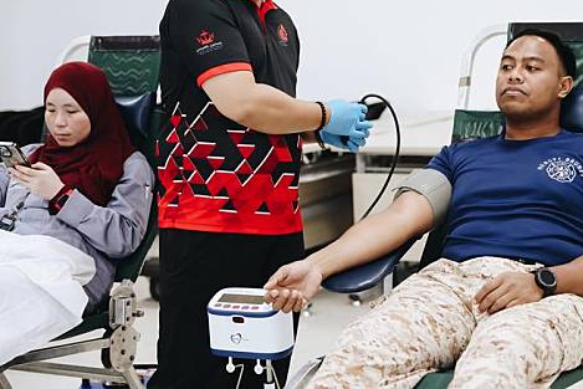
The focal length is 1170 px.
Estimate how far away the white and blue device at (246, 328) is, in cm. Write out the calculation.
Opposite edges: (208, 323), (294, 323)
Physical size ≈ 15.2 cm
Size in pixels = 294 − 208 = 86 px
Depth = focal length × physical size / size in pixels = 1170 × 15.2 / 86 = 206.8 cm
